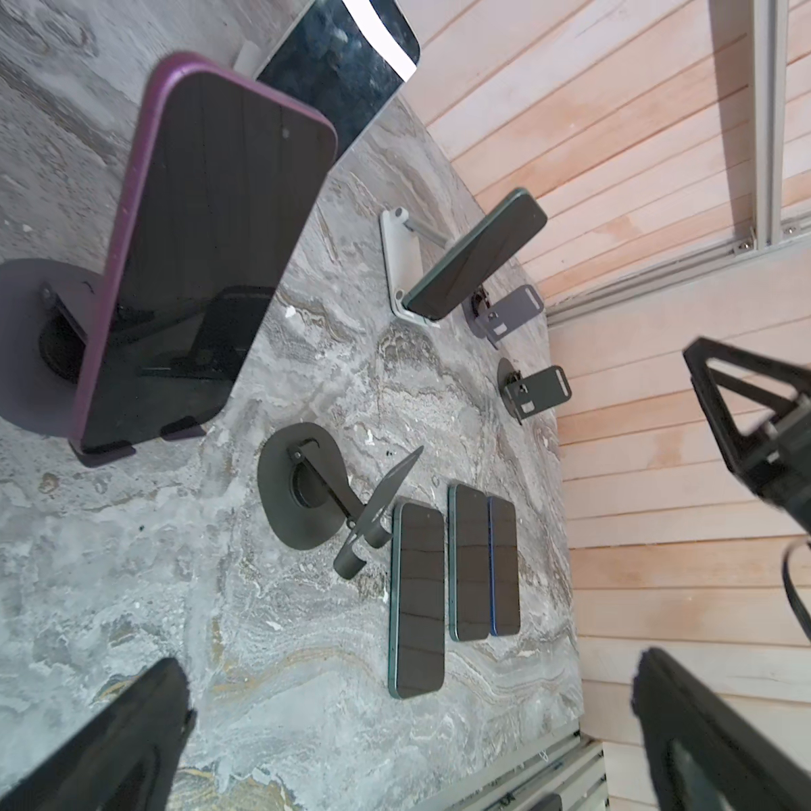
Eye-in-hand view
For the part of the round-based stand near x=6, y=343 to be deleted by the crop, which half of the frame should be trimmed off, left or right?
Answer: left
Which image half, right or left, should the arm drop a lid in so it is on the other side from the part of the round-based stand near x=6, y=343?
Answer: right
